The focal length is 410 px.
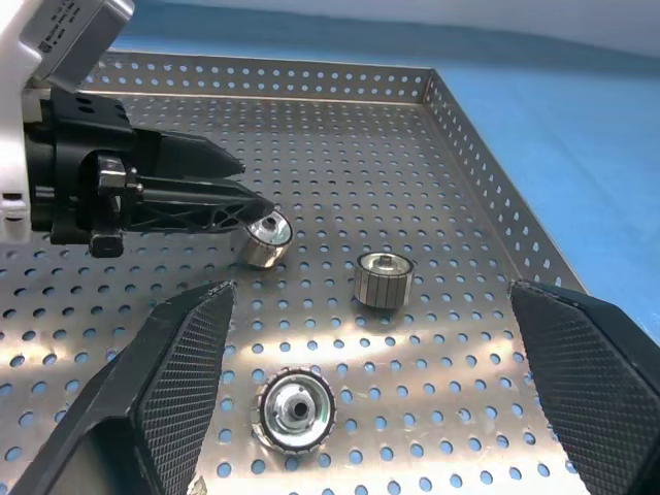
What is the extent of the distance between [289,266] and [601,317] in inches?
8.35

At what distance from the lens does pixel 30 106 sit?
0.512 feet

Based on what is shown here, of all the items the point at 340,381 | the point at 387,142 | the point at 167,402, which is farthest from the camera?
the point at 387,142

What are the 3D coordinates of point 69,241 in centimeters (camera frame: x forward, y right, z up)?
(18.6, -11.9, 0.4)

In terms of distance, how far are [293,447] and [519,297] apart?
0.121 metres

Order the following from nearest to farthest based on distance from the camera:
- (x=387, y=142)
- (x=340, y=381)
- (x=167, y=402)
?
(x=167, y=402) → (x=340, y=381) → (x=387, y=142)

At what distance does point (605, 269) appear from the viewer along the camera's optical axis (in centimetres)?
30.4

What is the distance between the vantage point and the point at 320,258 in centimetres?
28.1

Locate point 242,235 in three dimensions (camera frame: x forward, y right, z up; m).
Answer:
(0.251, -0.052, 0.009)

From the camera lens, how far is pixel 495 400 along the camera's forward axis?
219mm

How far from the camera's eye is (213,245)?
27.6cm

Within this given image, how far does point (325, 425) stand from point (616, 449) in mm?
132

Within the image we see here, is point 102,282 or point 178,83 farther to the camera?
point 178,83

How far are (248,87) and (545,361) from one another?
0.406 metres

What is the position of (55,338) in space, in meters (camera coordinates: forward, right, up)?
(0.216, -0.146, -0.048)

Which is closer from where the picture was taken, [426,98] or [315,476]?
[315,476]

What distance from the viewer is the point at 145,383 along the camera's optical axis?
0.204 feet

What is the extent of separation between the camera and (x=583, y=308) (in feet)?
0.250

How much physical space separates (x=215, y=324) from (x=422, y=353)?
0.171 m

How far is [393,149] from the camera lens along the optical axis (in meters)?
0.396

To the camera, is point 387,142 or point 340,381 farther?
point 387,142

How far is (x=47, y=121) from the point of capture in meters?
0.161

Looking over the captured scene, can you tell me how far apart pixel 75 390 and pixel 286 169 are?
22.8cm
